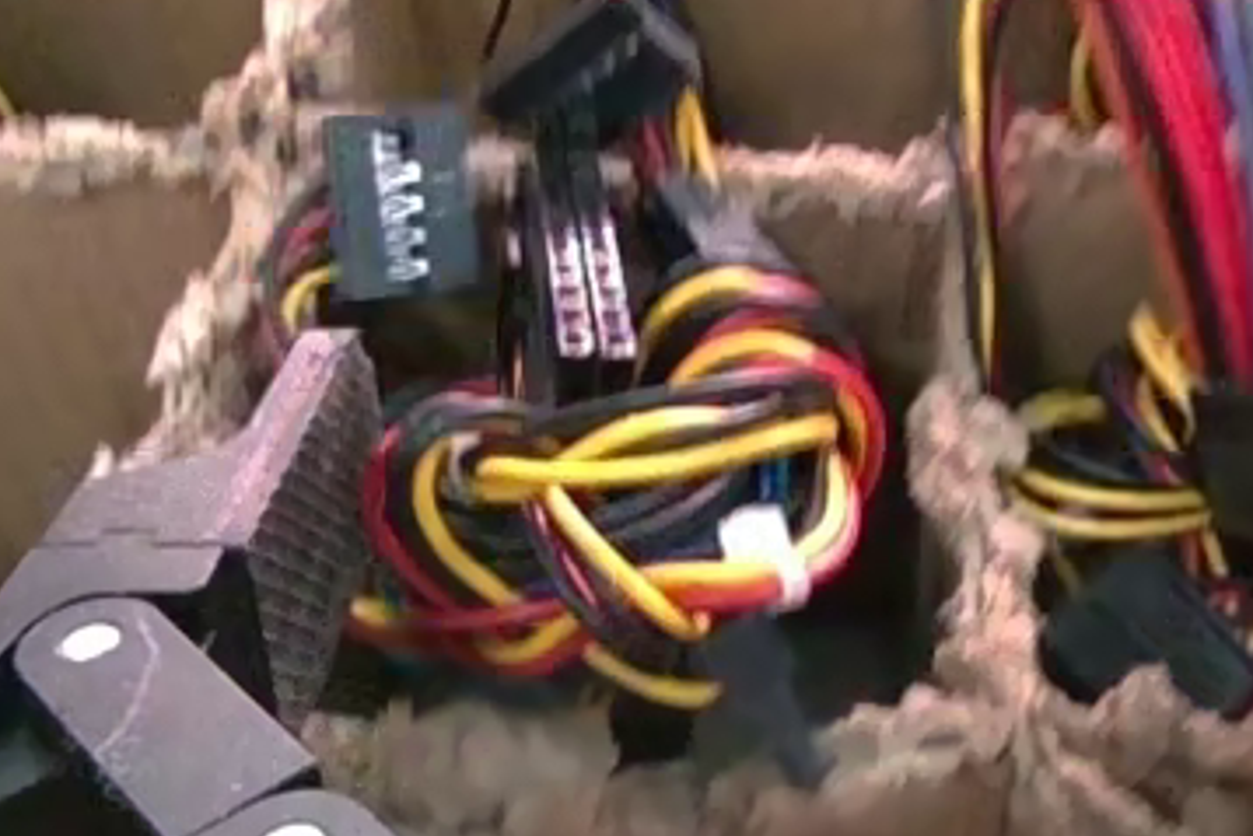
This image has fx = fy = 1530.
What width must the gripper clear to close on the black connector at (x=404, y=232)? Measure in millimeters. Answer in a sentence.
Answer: The black connector at (x=404, y=232) has a width of 16 mm.
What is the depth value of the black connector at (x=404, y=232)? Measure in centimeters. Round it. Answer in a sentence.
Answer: The z-distance from the camera to the black connector at (x=404, y=232) is 18 cm.
